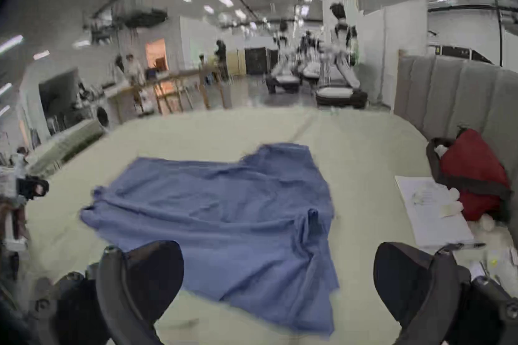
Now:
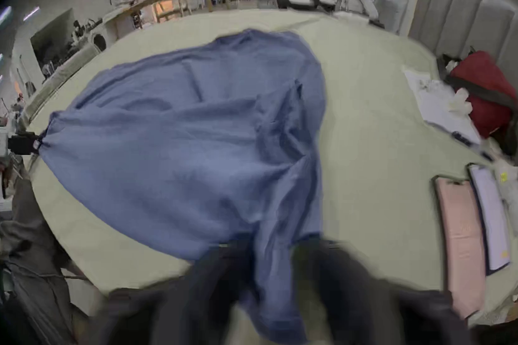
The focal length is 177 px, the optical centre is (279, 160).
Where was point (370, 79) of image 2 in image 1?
[369, 219]
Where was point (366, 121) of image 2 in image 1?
[365, 280]
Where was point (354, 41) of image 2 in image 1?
[349, 153]
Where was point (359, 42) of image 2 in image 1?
[354, 153]
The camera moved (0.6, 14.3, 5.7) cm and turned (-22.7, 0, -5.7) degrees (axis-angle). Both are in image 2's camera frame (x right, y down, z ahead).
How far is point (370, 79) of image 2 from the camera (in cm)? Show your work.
In image 1: (369, 219)
Lens distortion: too large to triangulate
Depth ≈ 26.0 cm
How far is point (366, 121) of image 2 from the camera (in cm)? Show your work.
In image 1: (365, 280)
Lens distortion: too large to triangulate
Depth ≈ 19.8 cm
